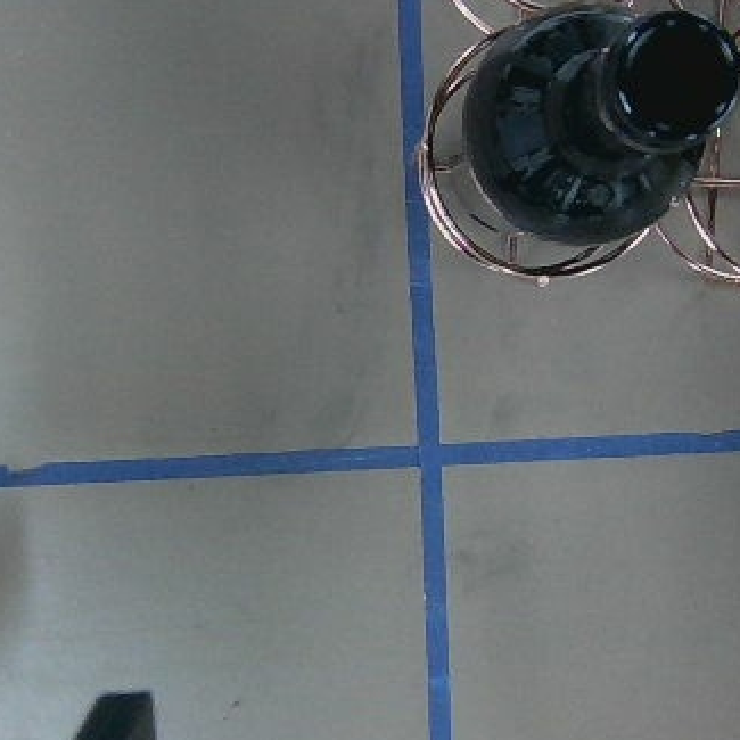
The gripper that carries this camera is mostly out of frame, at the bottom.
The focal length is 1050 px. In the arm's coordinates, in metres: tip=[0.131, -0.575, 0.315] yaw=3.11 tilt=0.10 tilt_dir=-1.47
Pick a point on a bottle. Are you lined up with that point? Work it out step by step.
Bottle: pixel (593, 103)
Going straight down, the gripper lands at: (432, 454)
Error right in the picture: about 0.035 m
Error up in the picture: about 0.108 m
Picture right, in the arm's axes = (cos(yaw), sin(yaw)) = (cos(3.11), sin(3.11)) = (-1.000, 0.032)
Picture up, in the arm's axes = (-sin(yaw), cos(yaw)) = (-0.032, -1.000)
Move = error right * picture right + error up * picture up = 0.035 * (-1.000, 0.032) + 0.108 * (-0.032, -1.000) = (-0.038, -0.107) m
Target = tip + move = (0.131, -0.575) + (-0.038, -0.107) = (0.093, -0.682) m
Length of the move = sqrt((-0.038)^2 + (-0.107)^2) = 0.114 m
Lined up (within 0.02 m)? 0.114 >= 0.02, so no
